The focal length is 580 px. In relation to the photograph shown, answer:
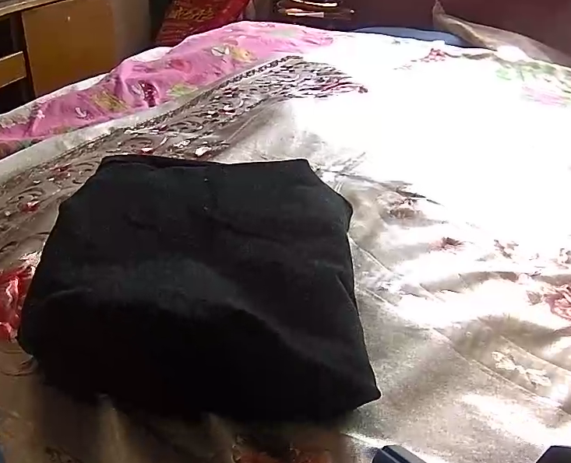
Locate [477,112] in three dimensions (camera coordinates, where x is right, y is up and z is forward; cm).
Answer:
(29.1, 18.3, 83.5)

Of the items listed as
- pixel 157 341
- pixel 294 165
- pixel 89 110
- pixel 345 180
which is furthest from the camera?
pixel 89 110

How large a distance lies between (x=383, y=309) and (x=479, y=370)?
8.2 cm

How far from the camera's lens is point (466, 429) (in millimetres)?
298

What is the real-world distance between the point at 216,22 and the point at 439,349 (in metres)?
2.045

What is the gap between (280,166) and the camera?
47.7 centimetres

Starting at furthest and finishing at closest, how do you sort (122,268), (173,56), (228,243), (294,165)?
(173,56) > (294,165) > (228,243) > (122,268)

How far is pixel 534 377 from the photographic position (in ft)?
1.087

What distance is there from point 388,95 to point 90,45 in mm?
966

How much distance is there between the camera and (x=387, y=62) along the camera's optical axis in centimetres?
114.8

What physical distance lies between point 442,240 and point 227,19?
1906mm

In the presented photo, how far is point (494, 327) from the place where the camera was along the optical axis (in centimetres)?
37.2

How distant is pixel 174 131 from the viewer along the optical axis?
2.479 ft

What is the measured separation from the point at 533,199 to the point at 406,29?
5.370 ft

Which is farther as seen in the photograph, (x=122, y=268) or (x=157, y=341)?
(x=122, y=268)

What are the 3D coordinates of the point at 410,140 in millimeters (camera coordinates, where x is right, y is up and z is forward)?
(151, 111, 684)

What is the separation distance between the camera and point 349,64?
1101mm

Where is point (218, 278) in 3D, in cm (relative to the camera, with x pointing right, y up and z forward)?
(-3.9, -2.7, 33.6)

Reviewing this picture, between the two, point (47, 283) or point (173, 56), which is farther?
point (173, 56)

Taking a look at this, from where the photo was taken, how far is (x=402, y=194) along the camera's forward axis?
1.774 feet

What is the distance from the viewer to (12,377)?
0.335 m

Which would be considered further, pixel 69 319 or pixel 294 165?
pixel 294 165

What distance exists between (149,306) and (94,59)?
4.559 ft
